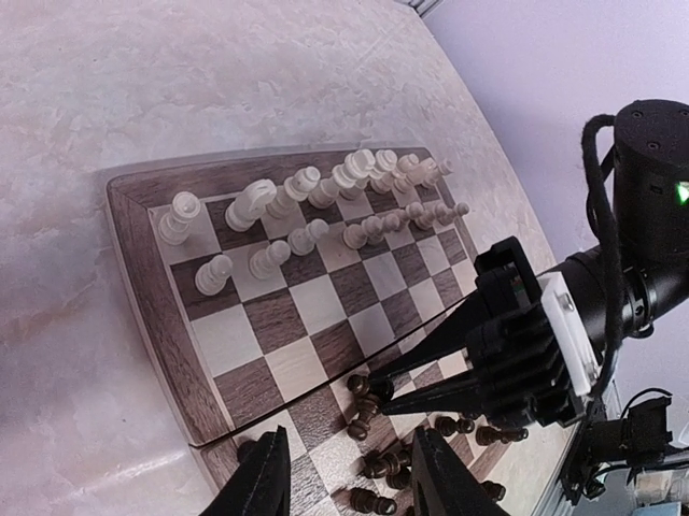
Operator: Taking point (47, 332) as the reference, how far behind it is point (348, 213) in depth, in m? Just the number.
Robot: 0.114
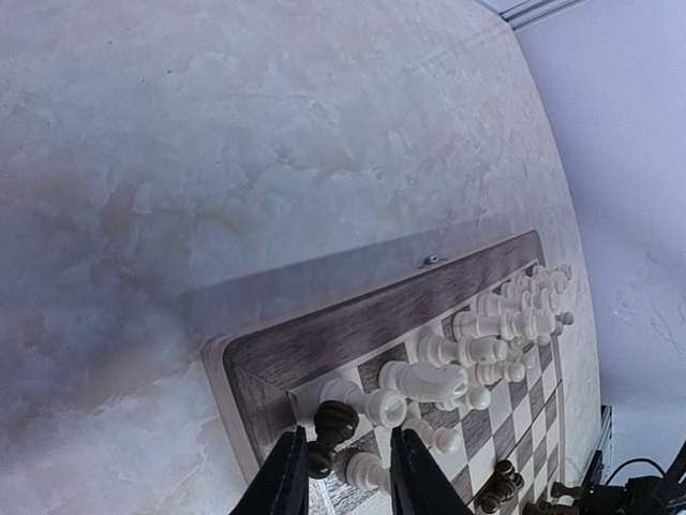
Operator: Taking point (70, 379) as the reference, how far behind it is point (637, 108) in depth, in m? Just the number.
Robot: 0.331
